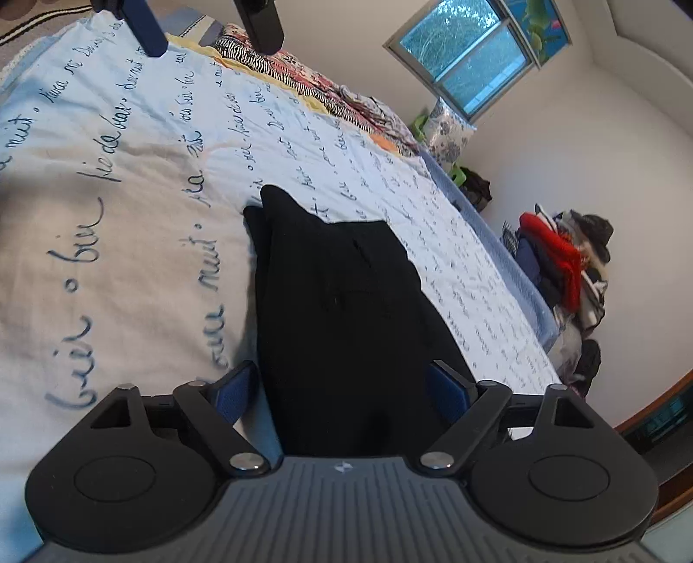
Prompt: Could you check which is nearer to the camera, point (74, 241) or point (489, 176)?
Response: Point (74, 241)

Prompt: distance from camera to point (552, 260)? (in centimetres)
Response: Approx. 162.0 centimetres

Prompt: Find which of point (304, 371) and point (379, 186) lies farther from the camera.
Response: Point (379, 186)

